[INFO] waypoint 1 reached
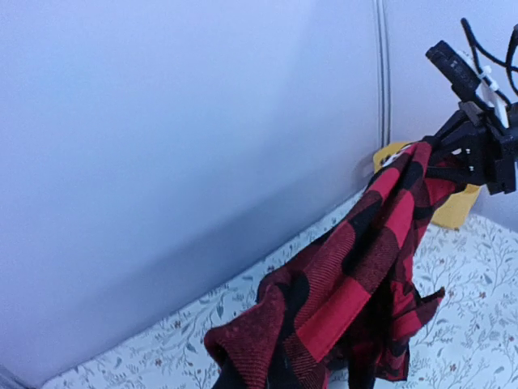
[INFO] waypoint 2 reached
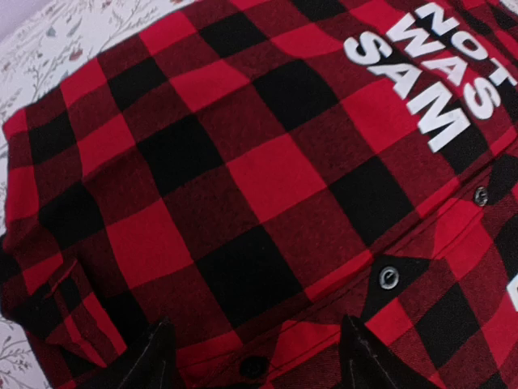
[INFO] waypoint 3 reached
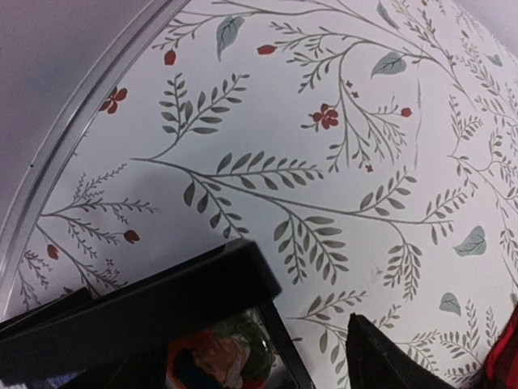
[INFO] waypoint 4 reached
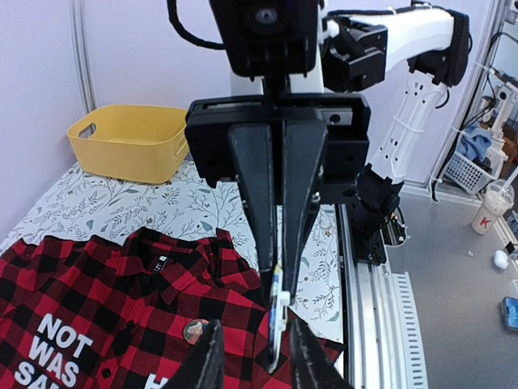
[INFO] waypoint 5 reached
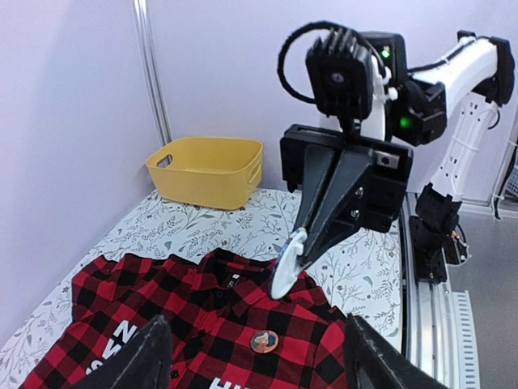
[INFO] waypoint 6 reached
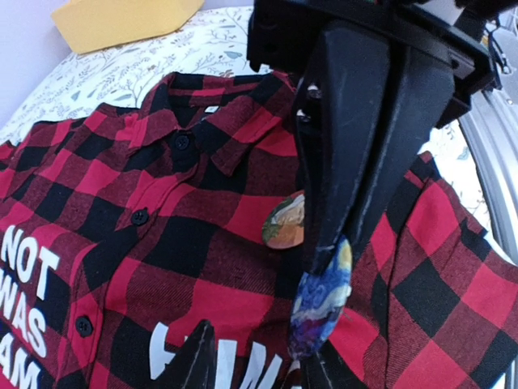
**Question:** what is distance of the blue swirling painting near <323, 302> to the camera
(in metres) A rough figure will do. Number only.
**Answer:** 0.07

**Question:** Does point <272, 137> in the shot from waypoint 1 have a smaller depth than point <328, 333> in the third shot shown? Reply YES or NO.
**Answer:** NO

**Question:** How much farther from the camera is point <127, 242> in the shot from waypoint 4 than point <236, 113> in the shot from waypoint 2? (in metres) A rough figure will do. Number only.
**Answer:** 0.30

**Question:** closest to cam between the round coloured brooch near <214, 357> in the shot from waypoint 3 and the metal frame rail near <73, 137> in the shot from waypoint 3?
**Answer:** round coloured brooch

